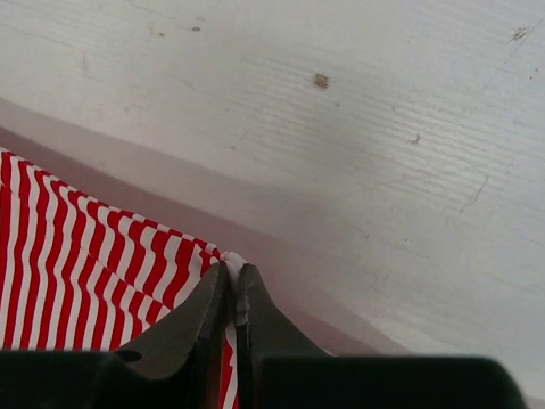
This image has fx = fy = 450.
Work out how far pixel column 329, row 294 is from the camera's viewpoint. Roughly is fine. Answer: About 193 millimeters.
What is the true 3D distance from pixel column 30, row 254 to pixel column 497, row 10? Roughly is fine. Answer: About 220 millimeters.
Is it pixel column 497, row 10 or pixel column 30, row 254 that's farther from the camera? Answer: Pixel column 30, row 254.
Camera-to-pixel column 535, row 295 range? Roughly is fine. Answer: About 182 millimeters.
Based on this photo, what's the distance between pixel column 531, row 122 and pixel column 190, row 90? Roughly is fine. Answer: About 134 millimeters.
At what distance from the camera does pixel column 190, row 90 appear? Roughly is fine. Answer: About 188 millimeters.
